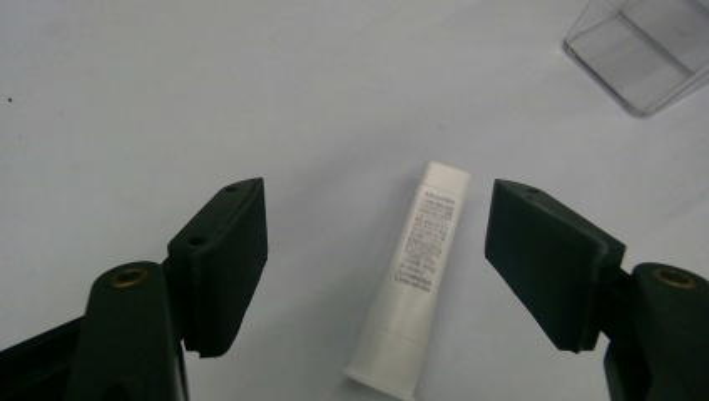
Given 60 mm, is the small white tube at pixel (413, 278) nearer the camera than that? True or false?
false

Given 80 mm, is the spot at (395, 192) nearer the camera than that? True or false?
false

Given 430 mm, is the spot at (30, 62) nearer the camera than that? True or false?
true

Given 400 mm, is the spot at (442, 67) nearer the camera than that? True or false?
true

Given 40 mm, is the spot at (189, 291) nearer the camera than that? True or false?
false

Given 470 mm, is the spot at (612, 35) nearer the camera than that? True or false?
true

